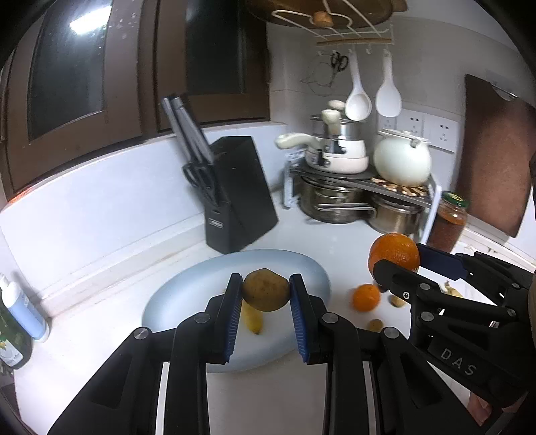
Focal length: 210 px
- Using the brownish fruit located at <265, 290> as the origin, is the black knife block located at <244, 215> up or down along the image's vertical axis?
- up
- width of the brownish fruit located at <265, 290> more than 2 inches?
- no
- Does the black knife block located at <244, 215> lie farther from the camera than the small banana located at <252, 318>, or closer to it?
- farther
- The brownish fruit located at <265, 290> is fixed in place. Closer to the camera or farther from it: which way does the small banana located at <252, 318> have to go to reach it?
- closer
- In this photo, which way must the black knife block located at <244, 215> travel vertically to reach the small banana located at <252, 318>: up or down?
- down
